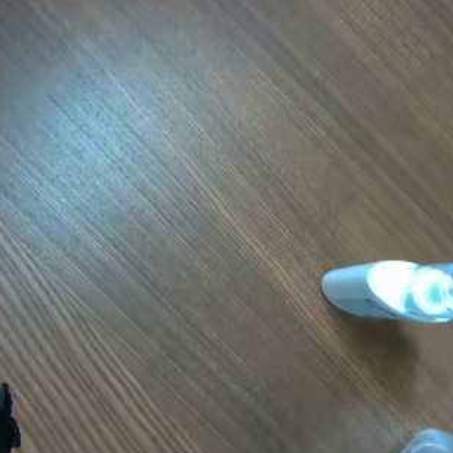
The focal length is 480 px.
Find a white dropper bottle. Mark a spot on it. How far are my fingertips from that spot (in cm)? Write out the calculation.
Where the fingertips would meet: at (242, 411), depth ~ 9.5 cm
White dropper bottle: at (391, 287), depth ~ 28.2 cm
Forward = object depth - fingertip depth = 28.2 - 9.5 = 18.7 cm
Right of the fingertips ~ 8.5 cm
Down from the fingertips ~ -0.7 cm
Distance = sqrt(forward**2 + right**2 + down**2) = sqrt(18.7**2 + 8.5**2 + (-0.7)**2) = 20.6 cm
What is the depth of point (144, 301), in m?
0.348
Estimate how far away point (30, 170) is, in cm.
34.4
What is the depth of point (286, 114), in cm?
38.7
